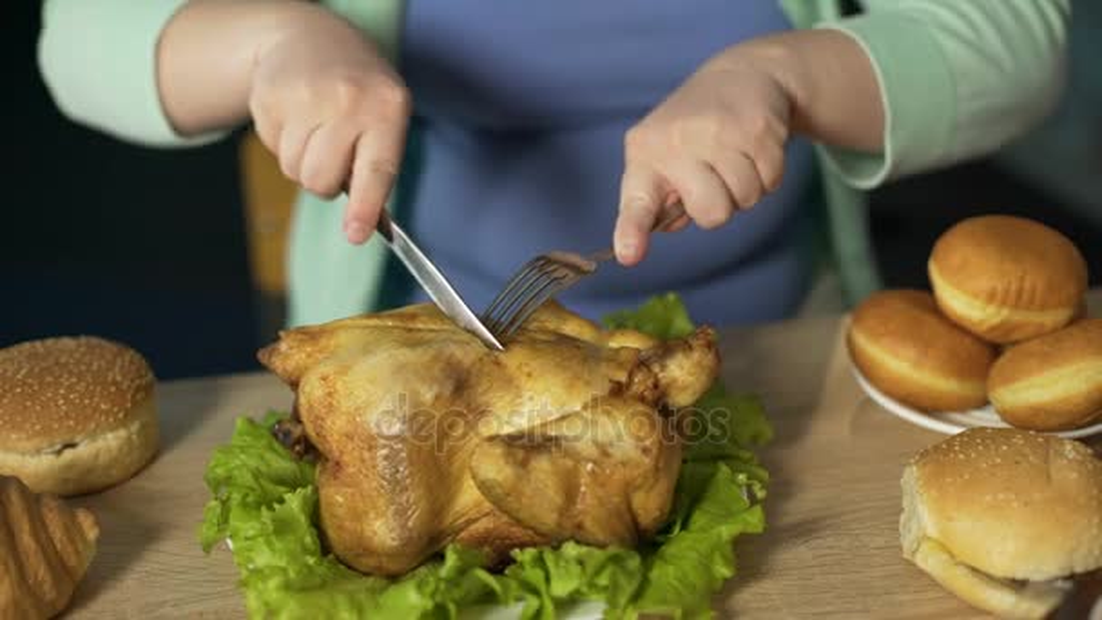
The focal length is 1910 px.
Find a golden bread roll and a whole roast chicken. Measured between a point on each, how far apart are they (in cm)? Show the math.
Golden bread roll: pixel (1006, 278), depth ≈ 111.0 cm
Whole roast chicken: pixel (488, 432), depth ≈ 98.7 cm
Difference in the image plane ≈ 30.8 cm
Depth difference = 111.0 - 98.7 = 12.3 cm
Total distance = √(difference in the image plane² + depth difference²) = √(30.8² + 12.3²) = 33.2 cm
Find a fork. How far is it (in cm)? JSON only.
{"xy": [546, 283], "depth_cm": 102.3}
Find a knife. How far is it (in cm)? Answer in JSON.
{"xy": [434, 280], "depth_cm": 103.6}
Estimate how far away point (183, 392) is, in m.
1.222
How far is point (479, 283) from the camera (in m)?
1.380
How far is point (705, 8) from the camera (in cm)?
134.9
